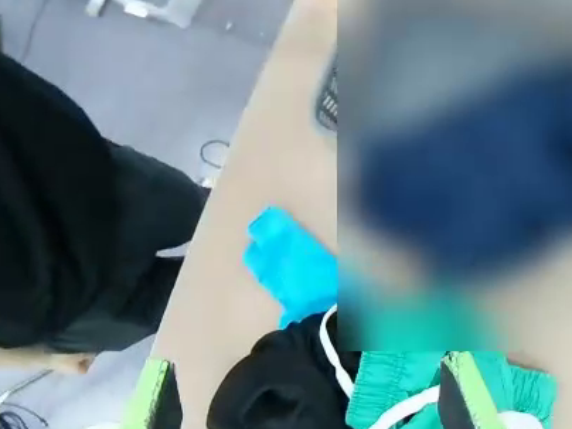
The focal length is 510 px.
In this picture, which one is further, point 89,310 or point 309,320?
point 89,310

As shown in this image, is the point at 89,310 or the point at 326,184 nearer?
the point at 326,184

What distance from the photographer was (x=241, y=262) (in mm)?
592

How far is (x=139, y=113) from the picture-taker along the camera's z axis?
5.425 ft

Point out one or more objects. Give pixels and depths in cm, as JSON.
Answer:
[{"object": "black bottoms", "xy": [282, 426], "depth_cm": 43.4}]

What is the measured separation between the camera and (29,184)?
505mm

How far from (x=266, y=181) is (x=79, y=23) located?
1576mm

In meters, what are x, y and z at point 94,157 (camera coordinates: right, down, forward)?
(-0.244, -0.072, 0.621)

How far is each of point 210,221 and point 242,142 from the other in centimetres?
10.2

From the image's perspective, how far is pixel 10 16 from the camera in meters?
1.903

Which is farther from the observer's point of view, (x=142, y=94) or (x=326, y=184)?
(x=142, y=94)

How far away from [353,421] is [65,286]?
1.261 feet

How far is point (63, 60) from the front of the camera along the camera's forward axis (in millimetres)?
1781

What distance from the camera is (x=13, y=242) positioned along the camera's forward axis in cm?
49.8

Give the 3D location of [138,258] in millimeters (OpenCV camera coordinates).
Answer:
(-217, 63, 730)

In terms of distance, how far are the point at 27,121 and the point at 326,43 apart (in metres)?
0.353

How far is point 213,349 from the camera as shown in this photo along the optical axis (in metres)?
0.592

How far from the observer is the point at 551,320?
493 mm
